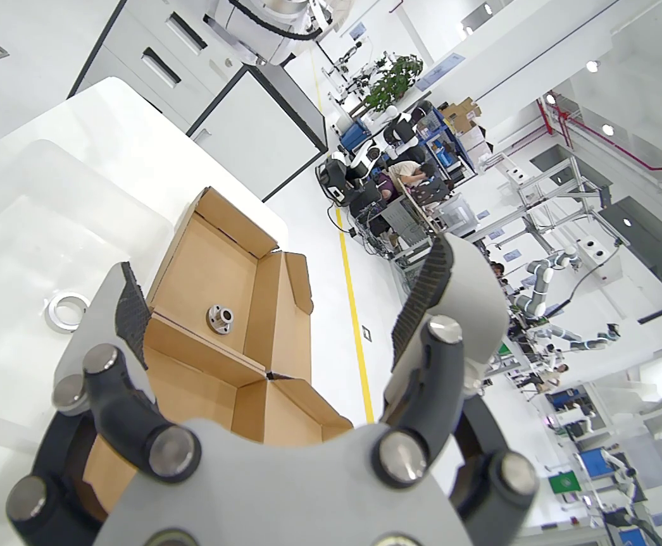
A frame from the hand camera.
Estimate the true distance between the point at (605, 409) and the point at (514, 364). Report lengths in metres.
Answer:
2.95 metres
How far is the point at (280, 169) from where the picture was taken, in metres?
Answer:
1.08 metres
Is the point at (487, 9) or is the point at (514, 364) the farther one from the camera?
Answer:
The point at (487, 9)
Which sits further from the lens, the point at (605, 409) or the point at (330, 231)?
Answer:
The point at (605, 409)
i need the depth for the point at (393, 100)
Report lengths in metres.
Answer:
4.82 metres
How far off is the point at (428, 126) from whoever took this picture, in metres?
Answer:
4.38 metres
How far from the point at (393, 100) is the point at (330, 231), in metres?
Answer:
3.00 metres
